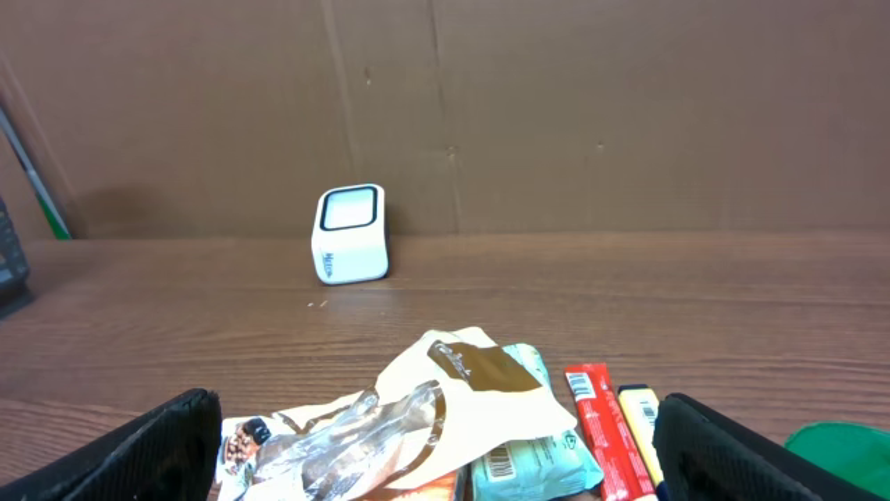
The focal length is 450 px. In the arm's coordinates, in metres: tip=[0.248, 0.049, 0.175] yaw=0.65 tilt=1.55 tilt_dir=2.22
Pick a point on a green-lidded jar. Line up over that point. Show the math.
Green-lidded jar: at (848, 452)
Spot straight below the gripper: below the image
Error right in the image ≈ 0.156 m
Error up in the image ≈ 0.060 m
Image right, in the arm's axes = (cos(yaw), sin(yaw)) = (cos(0.65), sin(0.65)) = (0.796, 0.605)
Image up, in the arm's axes = (-sin(yaw), cos(yaw)) = (-0.605, 0.796)
Move = error right · image right + error up · image up = 0.156 · (0.796, 0.605) + 0.060 · (-0.605, 0.796) = (0.088, 0.142) m
New position = tip + move = (0.248, 0.049) + (0.088, 0.142) = (0.336, 0.191) m
Length of the move = √(0.088² + 0.142²) = 0.167 m
Lined up before the move (within 0.02 m)? 0.167 ≥ 0.02, so no
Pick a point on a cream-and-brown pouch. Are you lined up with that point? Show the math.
Cream-and-brown pouch: at (479, 375)
Spot straight below the gripper: below the image
Error right in the image ≈ 0.009 m
Error up in the image ≈ 0.162 m
Image right, in the arm's axes = (cos(yaw), sin(yaw)) = (cos(0.65), sin(0.65)) = (0.796, 0.605)
Image up, in the arm's axes = (-sin(yaw), cos(yaw)) = (-0.605, 0.796)
Move = error right · image right + error up · image up = 0.009 · (0.796, 0.605) + 0.162 · (-0.605, 0.796) = (-0.091, 0.134) m
New position = tip + move = (0.248, 0.049) + (-0.091, 0.134) = (0.157, 0.183) m
Length of the move = √((-0.091)² + 0.134²) = 0.162 m
Lined up (within 0.02 m)? 0.162 ≥ 0.02, so no
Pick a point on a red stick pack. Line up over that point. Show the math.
Red stick pack: at (600, 416)
Spot straight below the gripper: below the image
Error right in the image ≈ 0.089 m
Error up in the image ≈ 0.161 m
Image right, in the arm's axes = (cos(yaw), sin(yaw)) = (cos(0.65), sin(0.65)) = (0.796, 0.605)
Image up, in the arm's axes = (-sin(yaw), cos(yaw)) = (-0.605, 0.796)
Move = error right · image right + error up · image up = 0.089 · (0.796, 0.605) + 0.161 · (-0.605, 0.796) = (-0.027, 0.182) m
New position = tip + move = (0.248, 0.049) + (-0.027, 0.182) = (0.221, 0.231) m
Length of the move = √((-0.027)² + 0.182²) = 0.184 m
Lined up before the move (within 0.02 m)? 0.184 ≥ 0.02, so no
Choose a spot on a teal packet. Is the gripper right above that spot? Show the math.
Teal packet: at (536, 459)
Spot straight below the gripper: below the image
Error right in the image ≈ 0.037 m
Error up in the image ≈ 0.116 m
Image right, in the arm's axes = (cos(yaw), sin(yaw)) = (cos(0.65), sin(0.65)) = (0.796, 0.605)
Image up, in the arm's axes = (-sin(yaw), cos(yaw)) = (-0.605, 0.796)
Move = error right · image right + error up · image up = 0.037 · (0.796, 0.605) + 0.116 · (-0.605, 0.796) = (-0.041, 0.115) m
New position = tip + move = (0.248, 0.049) + (-0.041, 0.115) = (0.207, 0.164) m
Length of the move = √((-0.041)² + 0.115²) = 0.122 m
Lined up (within 0.02 m)? 0.122 ≥ 0.02, so no
